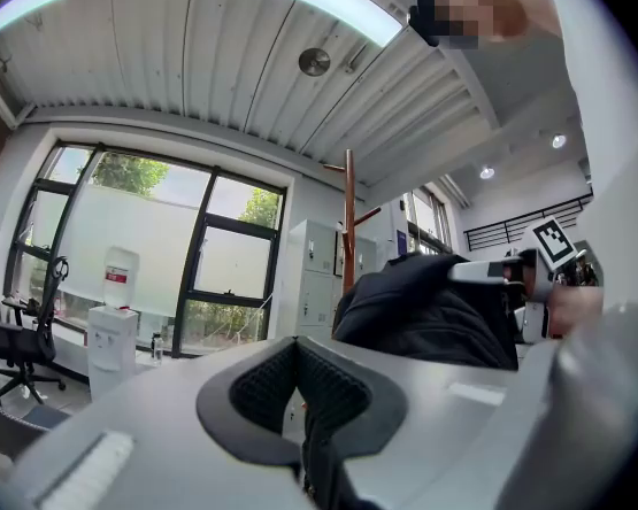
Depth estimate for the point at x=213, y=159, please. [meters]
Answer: Approx. 1.663m
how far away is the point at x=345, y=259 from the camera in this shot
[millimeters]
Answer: Approx. 505mm
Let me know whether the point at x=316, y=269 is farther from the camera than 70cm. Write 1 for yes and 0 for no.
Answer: 1
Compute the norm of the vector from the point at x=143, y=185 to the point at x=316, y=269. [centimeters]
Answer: Approx. 216.5cm
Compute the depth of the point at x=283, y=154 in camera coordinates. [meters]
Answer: Approx. 1.931m
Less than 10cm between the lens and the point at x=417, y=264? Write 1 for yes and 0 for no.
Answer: 0
